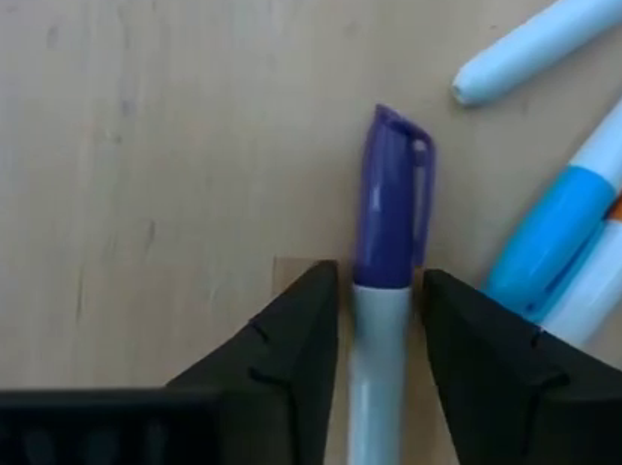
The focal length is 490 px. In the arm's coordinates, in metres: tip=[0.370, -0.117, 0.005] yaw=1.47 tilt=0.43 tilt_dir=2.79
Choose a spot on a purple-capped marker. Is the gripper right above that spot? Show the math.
Purple-capped marker: pixel (385, 230)
Spot straight below the gripper: (379, 288)
Error right in the image: about -0.001 m
Error up in the image: about 0.013 m
Image right, in the arm's axes = (cos(yaw), sin(yaw)) = (cos(1.47), sin(1.47)) = (0.101, 0.995)
Image up, in the arm's axes = (-sin(yaw), cos(yaw)) = (-0.995, 0.101)
Move = error right * image right + error up * image up = -0.001 * (0.101, 0.995) + 0.013 * (-0.995, 0.101) = (-0.013, 0.000) m
New position = tip + move = (0.370, -0.117) + (-0.013, 0.000) = (0.357, -0.117) m
Distance to move = sqrt((-0.013)^2 + 0.000^2) = 0.013 m
Lined up (within 0.02 m)? 0.013 < 0.02, so yes
